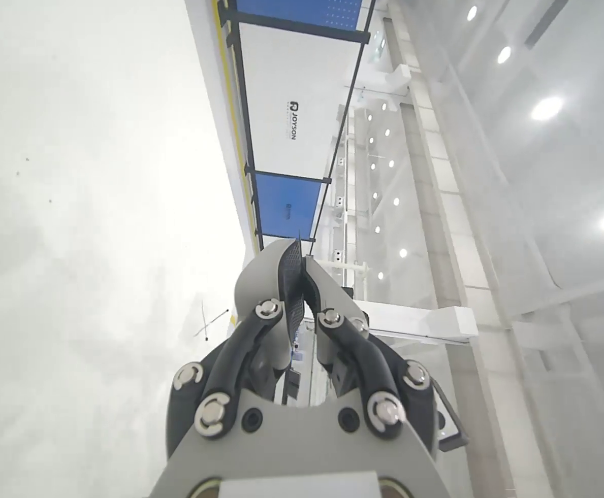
Query: Which is nearest the camera out of the surface at (x=329, y=249) and the surface at (x=177, y=289)?
Result: surface at (x=177, y=289)
Query: The surface at (x=218, y=262) nearer to the lens than the surface at (x=531, y=1)?
Result: Yes
Query: For this image, determine the depth of the surface at (x=558, y=386). (Unit: feet) Leave out the unit.
Result: 7.6
Query: What is the distance between the camera and the surface at (x=342, y=241) in feet? Leave out the unit.
Result: 16.1
Query: Guess how far the surface at (x=88, y=346) is from the lens. (Unit: feet) Leave out the unit.
Result: 0.7
